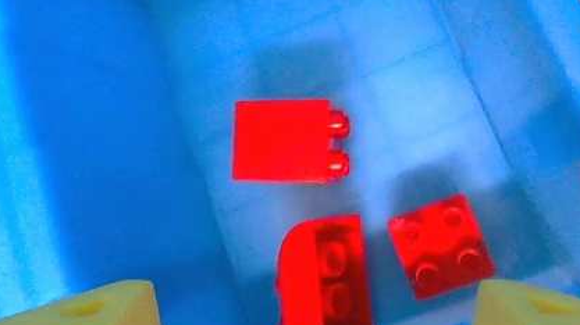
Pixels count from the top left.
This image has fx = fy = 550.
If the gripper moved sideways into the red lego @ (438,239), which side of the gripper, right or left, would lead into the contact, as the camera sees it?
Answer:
Right.
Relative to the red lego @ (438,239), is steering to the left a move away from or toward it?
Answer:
Away from.
